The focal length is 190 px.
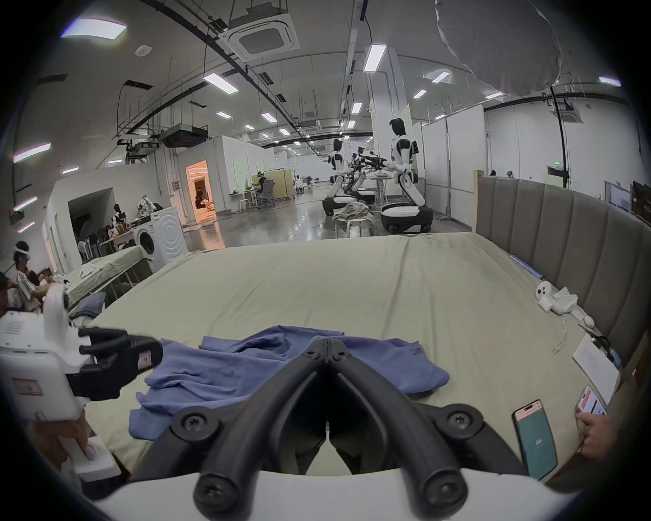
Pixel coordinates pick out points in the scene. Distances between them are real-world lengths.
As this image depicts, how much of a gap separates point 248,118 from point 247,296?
8.972 meters

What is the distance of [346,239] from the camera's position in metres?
1.047

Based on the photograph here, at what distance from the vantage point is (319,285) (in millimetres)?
619

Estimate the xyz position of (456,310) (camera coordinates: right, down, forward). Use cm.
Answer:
(34.3, 12.9, 42.1)

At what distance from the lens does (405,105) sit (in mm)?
4360

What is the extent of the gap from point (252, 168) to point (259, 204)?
1.812 metres

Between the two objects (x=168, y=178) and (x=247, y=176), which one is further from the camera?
(x=247, y=176)

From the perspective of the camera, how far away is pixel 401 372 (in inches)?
11.03

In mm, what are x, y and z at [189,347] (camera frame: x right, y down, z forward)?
(-343, 218, 378)

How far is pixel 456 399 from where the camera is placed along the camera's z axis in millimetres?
220

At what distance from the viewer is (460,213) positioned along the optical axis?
2.594m

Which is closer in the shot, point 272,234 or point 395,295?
point 395,295

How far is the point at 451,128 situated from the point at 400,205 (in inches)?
67.24

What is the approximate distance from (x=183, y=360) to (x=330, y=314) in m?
0.390

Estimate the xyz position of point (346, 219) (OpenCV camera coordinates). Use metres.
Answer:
(0.166, -0.331, 1.530)

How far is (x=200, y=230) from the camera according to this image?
16.060 ft

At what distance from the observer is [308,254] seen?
893mm

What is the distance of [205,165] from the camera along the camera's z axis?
6119 millimetres

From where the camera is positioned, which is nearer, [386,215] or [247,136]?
[386,215]

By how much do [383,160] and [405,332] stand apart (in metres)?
2.233

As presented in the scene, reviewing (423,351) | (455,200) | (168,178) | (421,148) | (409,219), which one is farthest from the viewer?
(168,178)

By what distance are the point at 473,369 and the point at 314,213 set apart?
4630 millimetres

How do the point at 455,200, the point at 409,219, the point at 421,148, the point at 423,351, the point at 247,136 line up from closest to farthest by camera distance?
the point at 423,351, the point at 409,219, the point at 455,200, the point at 421,148, the point at 247,136
